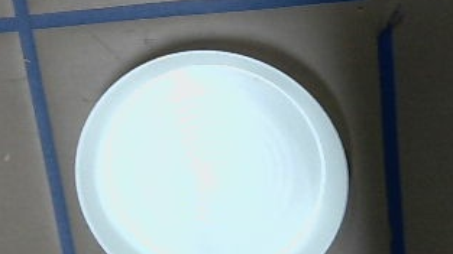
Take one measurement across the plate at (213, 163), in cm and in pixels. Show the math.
Actual span ≈ 18.7 cm
Opposite edges: (75, 176), (348, 176)
Span in pixels = 348 - 75 = 273 px
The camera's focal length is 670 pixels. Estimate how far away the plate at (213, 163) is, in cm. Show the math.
Depth = focal length × actual span / span in pixels = 670 × 18.7 / 273 = 45.9 cm
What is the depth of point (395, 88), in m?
0.447
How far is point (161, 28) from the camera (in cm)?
44.4
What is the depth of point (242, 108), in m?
0.451
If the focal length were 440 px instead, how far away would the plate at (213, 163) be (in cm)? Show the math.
Depth = focal length × actual span / span in pixels = 440 × 18.7 / 273 = 30.1 cm
